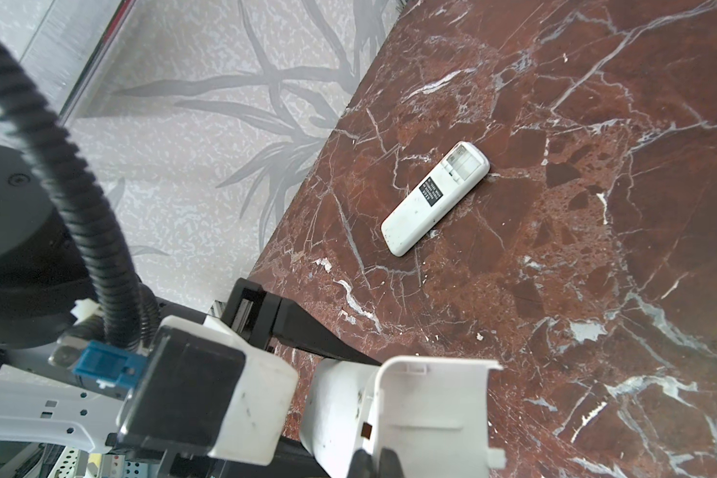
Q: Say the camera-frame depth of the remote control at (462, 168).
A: 344 mm.
